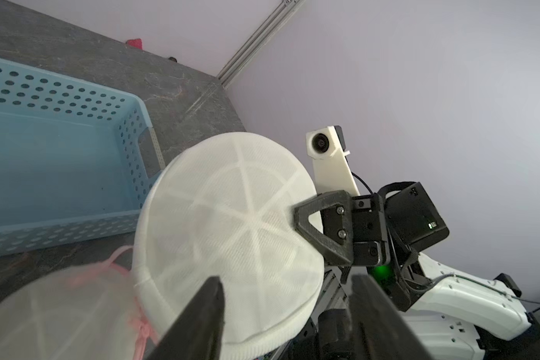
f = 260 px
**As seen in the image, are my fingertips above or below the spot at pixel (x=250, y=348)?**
above

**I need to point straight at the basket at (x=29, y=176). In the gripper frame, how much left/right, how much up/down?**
left by 13 inches, down by 4 inches

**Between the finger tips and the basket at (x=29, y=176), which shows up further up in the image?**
the basket at (x=29, y=176)

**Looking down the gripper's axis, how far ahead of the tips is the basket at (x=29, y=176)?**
roughly 9 inches

